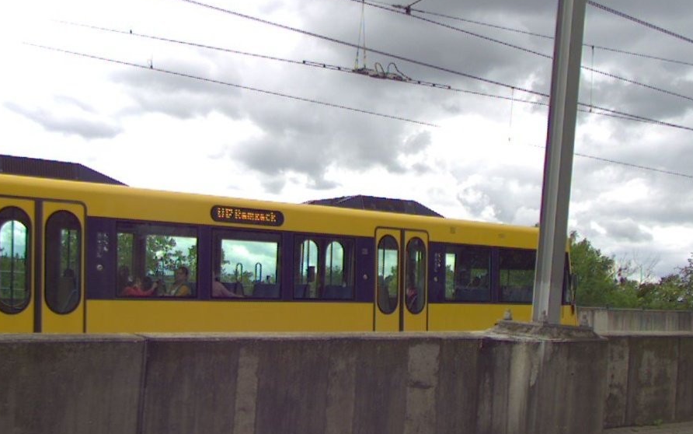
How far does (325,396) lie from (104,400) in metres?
2.00

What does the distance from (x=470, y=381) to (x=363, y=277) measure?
946cm

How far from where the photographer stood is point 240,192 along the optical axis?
1312 cm

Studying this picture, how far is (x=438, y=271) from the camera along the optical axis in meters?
16.5

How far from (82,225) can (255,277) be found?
4935 millimetres

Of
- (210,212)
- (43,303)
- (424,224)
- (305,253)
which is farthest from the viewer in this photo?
(305,253)

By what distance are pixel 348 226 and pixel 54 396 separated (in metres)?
9.76

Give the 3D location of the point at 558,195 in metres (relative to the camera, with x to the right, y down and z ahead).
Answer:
(2.15, -0.19, 8.24)

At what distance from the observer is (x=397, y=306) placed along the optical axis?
49.9 ft

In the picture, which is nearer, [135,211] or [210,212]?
[135,211]

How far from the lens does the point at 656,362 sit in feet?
31.5

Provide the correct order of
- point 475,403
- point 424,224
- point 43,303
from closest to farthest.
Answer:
point 475,403
point 43,303
point 424,224

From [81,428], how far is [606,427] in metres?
5.79

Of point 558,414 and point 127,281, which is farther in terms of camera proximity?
point 127,281

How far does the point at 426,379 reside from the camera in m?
7.19

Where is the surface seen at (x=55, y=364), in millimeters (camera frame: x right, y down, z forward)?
(-2023, 977, 5074)

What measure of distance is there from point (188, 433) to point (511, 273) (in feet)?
42.1

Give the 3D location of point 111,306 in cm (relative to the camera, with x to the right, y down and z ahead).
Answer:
(-360, 129, 1134)

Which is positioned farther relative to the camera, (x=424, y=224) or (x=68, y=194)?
(x=424, y=224)

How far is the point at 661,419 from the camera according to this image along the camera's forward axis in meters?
9.26

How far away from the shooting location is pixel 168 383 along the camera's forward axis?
5.57m

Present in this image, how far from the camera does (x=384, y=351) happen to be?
6.89 meters

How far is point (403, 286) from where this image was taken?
17.6 metres
